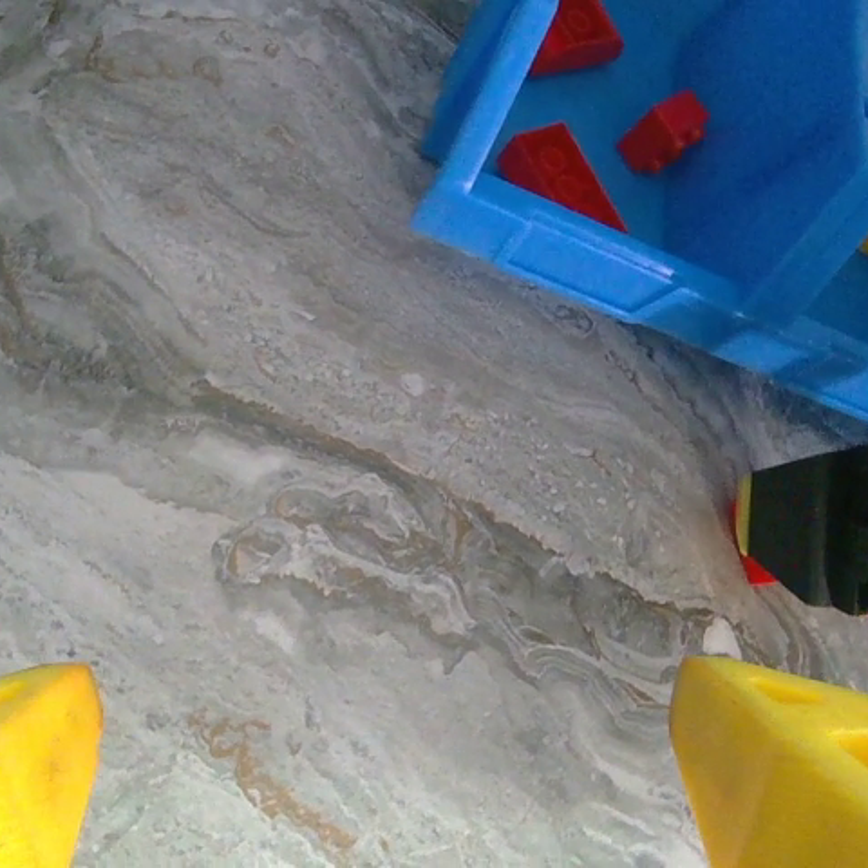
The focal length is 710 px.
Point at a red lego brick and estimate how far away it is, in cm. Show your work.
Location: (671, 127)
Opposite edges: (648, 114), (680, 152)
Apparent size = sqrt((680 - 648)^2 + (152 - 114)^2) = 50 px
Actual size: about 2.6 cm
Distance from the camera = focal length * actual size / apparent size = 710 * 2.6 / 50 = 36.9 cm
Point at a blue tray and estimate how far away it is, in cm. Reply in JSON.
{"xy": [735, 261], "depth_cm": 30.9}
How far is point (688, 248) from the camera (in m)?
0.345
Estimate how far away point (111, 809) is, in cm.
22.2
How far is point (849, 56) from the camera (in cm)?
28.3
